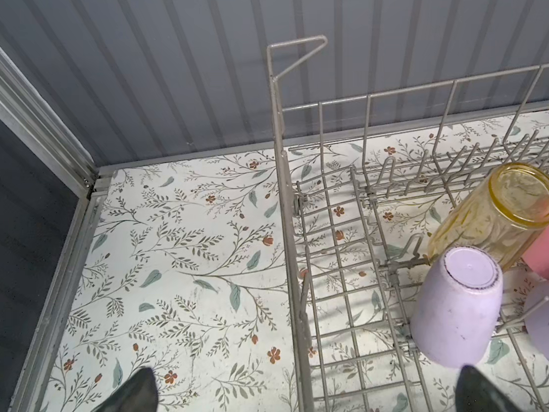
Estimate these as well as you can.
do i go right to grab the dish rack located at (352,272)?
yes

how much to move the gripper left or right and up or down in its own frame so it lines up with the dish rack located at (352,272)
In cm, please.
right 7.0 centimetres, down 20.8 centimetres

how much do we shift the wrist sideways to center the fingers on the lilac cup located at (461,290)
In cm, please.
right 13.6 centimetres

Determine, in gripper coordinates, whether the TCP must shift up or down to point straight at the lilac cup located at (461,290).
down

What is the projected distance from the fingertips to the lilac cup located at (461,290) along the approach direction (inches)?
6.2 inches

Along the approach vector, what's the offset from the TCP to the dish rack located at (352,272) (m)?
0.305 metres

